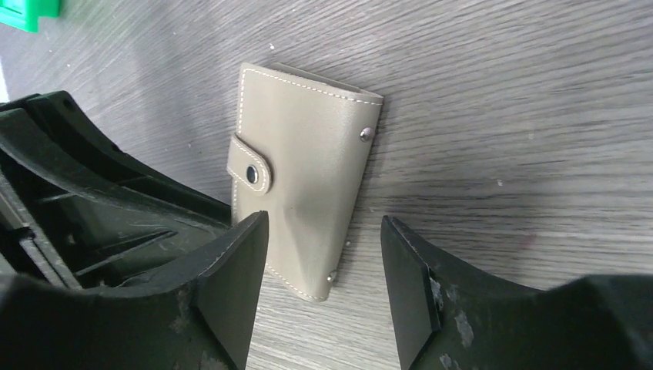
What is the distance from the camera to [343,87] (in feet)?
0.51

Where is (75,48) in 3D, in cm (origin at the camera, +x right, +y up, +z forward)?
(-26.3, 14.4, 34.3)

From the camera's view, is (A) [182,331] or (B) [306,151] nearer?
(A) [182,331]

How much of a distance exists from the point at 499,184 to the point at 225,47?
17.1 cm

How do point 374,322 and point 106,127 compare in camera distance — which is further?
point 106,127

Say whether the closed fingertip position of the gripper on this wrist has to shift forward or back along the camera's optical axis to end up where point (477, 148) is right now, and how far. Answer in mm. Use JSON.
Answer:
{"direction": "back", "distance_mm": 24}

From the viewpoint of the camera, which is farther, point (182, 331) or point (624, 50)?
point (624, 50)

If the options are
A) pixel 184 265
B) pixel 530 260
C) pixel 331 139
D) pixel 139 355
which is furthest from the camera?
pixel 331 139

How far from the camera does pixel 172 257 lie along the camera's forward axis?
0.19 metres

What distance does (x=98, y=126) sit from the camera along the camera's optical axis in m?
0.34

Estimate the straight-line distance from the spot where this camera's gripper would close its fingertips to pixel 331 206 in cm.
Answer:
0.9

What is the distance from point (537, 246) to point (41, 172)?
0.20 metres

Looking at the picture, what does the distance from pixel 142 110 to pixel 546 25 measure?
28.3 cm

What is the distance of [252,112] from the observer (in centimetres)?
16.9

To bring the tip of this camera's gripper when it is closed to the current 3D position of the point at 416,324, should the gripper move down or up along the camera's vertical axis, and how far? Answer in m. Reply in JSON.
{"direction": "down", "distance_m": 0.021}

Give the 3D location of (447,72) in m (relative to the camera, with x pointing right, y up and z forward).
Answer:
(0.046, 0.044, 0.127)

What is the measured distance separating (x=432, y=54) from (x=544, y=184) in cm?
6.3

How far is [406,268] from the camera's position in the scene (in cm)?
10.2

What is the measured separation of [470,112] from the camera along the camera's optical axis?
124 mm

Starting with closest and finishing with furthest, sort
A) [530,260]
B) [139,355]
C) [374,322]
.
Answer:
[139,355], [530,260], [374,322]

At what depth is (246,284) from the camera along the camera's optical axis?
0.376 feet

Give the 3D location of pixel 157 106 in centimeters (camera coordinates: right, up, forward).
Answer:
(-13.5, 6.3, 26.0)

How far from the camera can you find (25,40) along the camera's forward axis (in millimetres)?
438

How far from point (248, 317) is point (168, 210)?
8.8 centimetres

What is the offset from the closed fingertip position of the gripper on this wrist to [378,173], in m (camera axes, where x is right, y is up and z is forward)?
(0.026, 0.023, 0.002)

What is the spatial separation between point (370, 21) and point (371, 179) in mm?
69

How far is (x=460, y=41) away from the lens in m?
0.12
